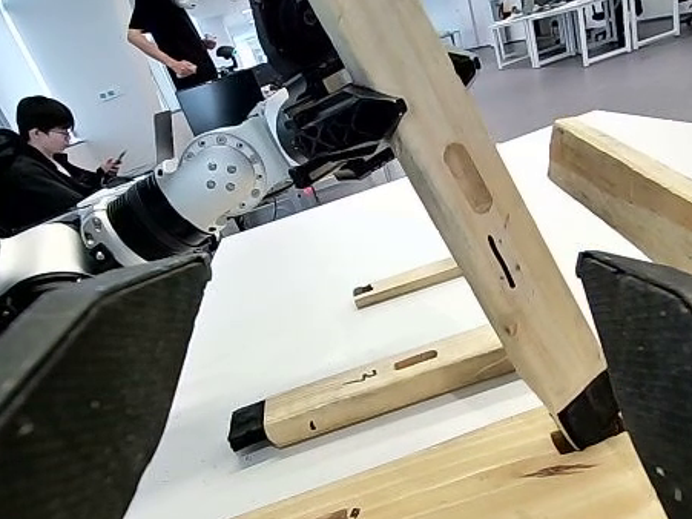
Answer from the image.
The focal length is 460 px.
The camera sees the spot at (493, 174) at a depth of 20.4 cm.
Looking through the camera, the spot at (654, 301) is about 7.3 cm away.
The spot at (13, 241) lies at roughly 34.1 cm from the camera.
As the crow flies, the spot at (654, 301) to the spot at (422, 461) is 19.8 cm.
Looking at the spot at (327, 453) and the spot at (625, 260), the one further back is the spot at (327, 453).
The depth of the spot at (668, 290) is 7.0 cm.
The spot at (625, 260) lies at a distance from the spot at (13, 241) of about 38.0 cm.
